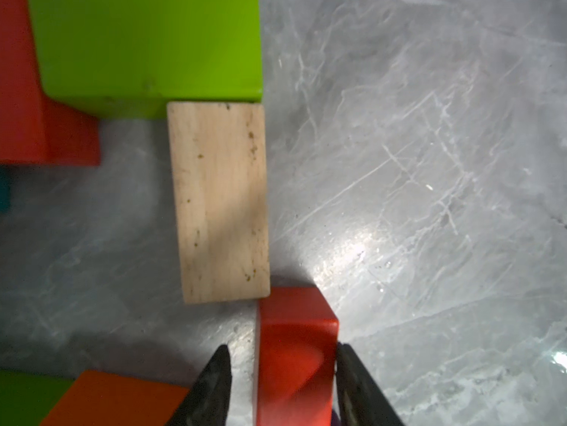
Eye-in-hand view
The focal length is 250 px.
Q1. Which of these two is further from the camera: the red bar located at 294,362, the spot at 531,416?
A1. spot at 531,416

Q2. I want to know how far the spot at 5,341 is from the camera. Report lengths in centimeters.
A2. 10.6

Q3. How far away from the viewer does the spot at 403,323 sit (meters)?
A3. 0.128

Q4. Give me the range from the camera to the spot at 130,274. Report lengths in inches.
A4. 4.3

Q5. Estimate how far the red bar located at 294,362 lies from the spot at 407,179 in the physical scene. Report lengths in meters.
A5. 0.090

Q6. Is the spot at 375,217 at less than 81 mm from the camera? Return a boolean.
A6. false

